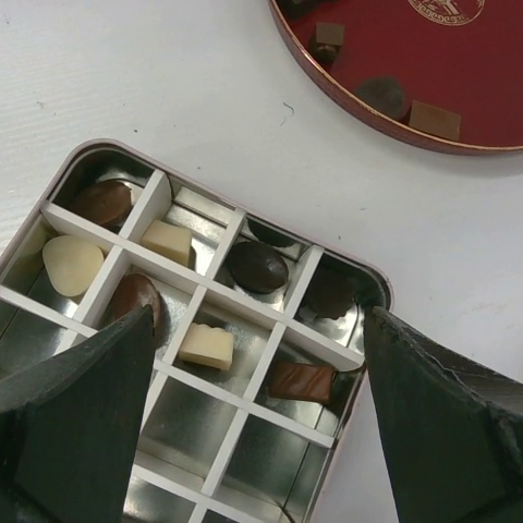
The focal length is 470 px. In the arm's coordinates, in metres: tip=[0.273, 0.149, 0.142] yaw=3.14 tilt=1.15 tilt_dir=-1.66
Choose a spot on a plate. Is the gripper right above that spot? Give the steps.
Plate: at (500, 65)
Where the gripper would land: (227, 340)
Error right in the image ≈ 0.211 m
Error up in the image ≈ 0.213 m
Image right, in the arm's axes = (cos(yaw), sin(yaw)) = (cos(3.14), sin(3.14)) = (-1.000, 0.002)
Image up, in the arm's axes = (-sin(yaw), cos(yaw)) = (-0.002, -1.000)
Move = error right × image right + error up × image up = 0.211 × (-1.000, 0.002) + 0.213 × (-0.002, -1.000) = (-0.211, -0.213) m
Goal = tip + move = (0.273, 0.149) + (-0.211, -0.213) = (0.062, -0.064) m
Distance to move = √((-0.211)² + (-0.213)²) = 0.300 m
Lined up (within 0.02 m)? 0.300 ≥ 0.02, so no
